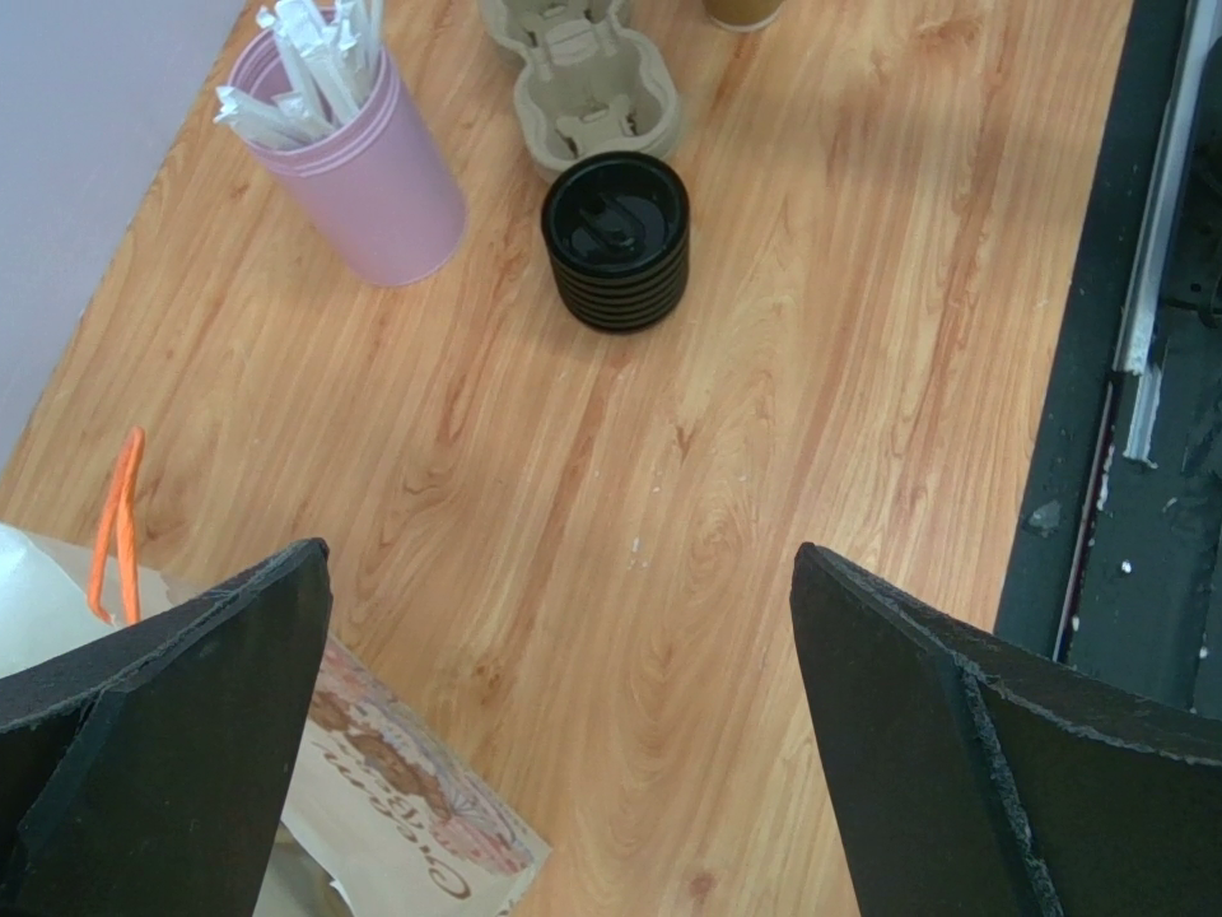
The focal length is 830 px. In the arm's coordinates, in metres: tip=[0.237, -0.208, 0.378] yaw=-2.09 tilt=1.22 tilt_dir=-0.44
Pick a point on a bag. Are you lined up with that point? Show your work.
Bag: pixel (401, 845)
Spot straight below the gripper: (703, 700)
Offset right in the picture ≈ -0.101 m
Offset up in the picture ≈ -0.065 m
Picture right, in the arm's axes = (cos(yaw), sin(yaw)) = (cos(-2.09), sin(-2.09)) = (-0.496, -0.868)
Picture up, in the arm's axes = (-sin(yaw), cos(yaw)) = (0.868, -0.496)
Move = offset right × picture right + offset up × picture up = -0.101 × (-0.496, -0.868) + (-0.065) × (0.868, -0.496) = (-0.006, 0.120) m
Goal = tip + move = (0.237, -0.208) + (-0.006, 0.120) = (0.231, -0.088) m
Length of the move = √((-0.006)² + 0.120²) = 0.120 m
Lined up (within 0.02 m)? 0.120 ≥ 0.02, so no
